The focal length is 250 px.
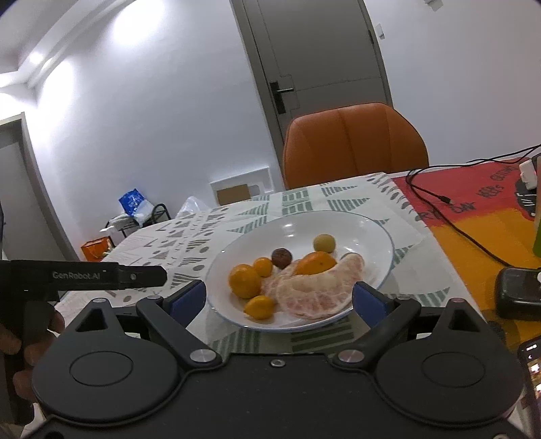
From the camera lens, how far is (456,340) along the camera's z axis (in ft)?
0.175

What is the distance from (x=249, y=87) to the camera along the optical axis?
5.035ft

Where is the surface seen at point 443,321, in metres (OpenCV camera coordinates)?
(0.054, 0.032, 0.065)

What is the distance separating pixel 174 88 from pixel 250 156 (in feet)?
2.567

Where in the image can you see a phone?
(531, 368)

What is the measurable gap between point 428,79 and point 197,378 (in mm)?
1363

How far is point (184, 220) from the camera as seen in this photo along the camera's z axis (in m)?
0.599

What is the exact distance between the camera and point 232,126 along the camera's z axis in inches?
65.41

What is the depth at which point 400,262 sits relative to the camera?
0.258m

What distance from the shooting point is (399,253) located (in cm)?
27.1

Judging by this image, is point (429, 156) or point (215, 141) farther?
point (215, 141)

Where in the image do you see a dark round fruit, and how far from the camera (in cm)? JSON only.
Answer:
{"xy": [281, 257], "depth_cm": 30.1}

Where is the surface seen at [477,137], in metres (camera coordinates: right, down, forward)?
(0.772, -0.330, 0.708)

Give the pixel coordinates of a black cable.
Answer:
(436, 198)

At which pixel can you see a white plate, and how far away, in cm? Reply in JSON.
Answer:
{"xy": [298, 224], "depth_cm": 34.9}

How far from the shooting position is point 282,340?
21.6cm

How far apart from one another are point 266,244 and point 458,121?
1028 mm

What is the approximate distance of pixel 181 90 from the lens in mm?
1555

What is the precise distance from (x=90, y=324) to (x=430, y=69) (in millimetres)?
1338

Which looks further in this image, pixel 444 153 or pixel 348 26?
pixel 348 26

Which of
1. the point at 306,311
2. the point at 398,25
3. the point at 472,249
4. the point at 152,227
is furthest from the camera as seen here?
the point at 398,25
